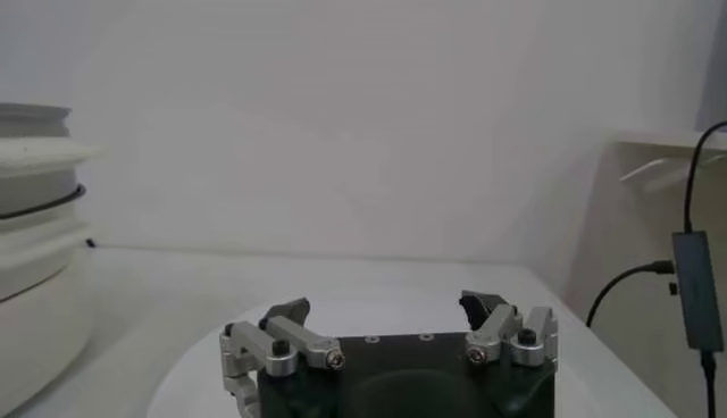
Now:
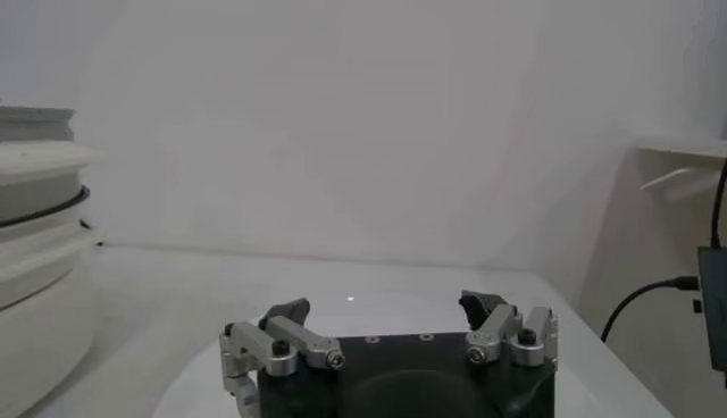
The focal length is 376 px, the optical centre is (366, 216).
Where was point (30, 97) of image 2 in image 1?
[16, 100]
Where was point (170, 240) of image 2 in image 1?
[162, 241]
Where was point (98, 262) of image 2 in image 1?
[89, 265]
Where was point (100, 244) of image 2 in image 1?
[93, 245]
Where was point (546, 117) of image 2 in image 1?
[528, 113]
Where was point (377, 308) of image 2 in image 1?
[369, 300]
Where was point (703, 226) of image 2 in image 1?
[678, 214]
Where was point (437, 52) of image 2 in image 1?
[422, 52]
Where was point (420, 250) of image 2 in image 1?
[410, 245]
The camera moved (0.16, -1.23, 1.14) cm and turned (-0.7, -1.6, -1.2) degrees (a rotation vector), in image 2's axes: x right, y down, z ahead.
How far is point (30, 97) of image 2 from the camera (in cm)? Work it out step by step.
Same point in image 1: (16, 100)
Lens distortion: small
Corrected for the turn = (16, 100) rotated by (0.7, 1.6, 1.2) degrees = (36, 91)
Shift in x = 36 - 30 = 6 px, too small to triangulate
Depth by eye ≈ 57.0 cm
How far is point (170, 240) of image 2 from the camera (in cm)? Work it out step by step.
Same point in image 1: (162, 241)
Lens distortion: small
Corrected for the turn = (162, 241) rotated by (0.7, 1.6, 1.2) degrees = (175, 232)
Shift in y = 232 - 240 = -8 px, too small to triangulate
Depth by eye ≈ 62.8 cm
